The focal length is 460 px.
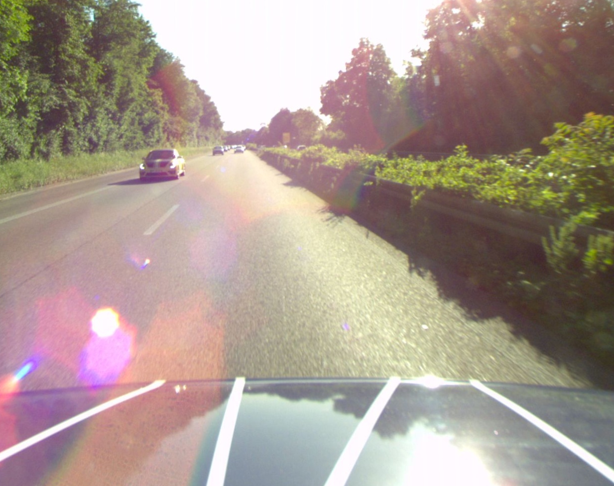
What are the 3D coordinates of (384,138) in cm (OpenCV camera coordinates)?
(966, -1340, 5879)

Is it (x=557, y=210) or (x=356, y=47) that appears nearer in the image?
(x=557, y=210)

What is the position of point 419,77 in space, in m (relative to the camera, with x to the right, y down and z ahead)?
(10.73, -16.02, 43.96)

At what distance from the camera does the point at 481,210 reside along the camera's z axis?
6103mm

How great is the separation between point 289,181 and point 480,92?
2433cm

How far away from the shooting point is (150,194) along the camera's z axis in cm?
1535

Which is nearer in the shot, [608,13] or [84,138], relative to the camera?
[608,13]

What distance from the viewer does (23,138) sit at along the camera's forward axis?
22353mm

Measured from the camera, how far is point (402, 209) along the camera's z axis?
9242 mm

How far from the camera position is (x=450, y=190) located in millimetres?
6739

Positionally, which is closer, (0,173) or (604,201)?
(604,201)

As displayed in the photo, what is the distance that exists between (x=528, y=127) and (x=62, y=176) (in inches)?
1123

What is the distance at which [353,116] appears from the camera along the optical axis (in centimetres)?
7781

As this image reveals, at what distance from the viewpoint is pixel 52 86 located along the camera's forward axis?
25456 millimetres

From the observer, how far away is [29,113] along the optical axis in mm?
23271

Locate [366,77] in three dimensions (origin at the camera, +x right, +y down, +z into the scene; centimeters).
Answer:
(929, -2601, 7049)

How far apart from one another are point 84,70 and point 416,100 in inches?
1216

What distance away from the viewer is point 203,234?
28.2 feet

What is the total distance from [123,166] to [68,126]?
4.67 m

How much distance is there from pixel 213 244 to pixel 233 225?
6.01ft

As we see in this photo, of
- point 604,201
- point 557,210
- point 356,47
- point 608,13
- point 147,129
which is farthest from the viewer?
point 356,47

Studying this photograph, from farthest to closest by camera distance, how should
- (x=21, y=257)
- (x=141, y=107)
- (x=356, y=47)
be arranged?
(x=356, y=47) > (x=141, y=107) > (x=21, y=257)

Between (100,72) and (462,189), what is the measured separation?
3243cm
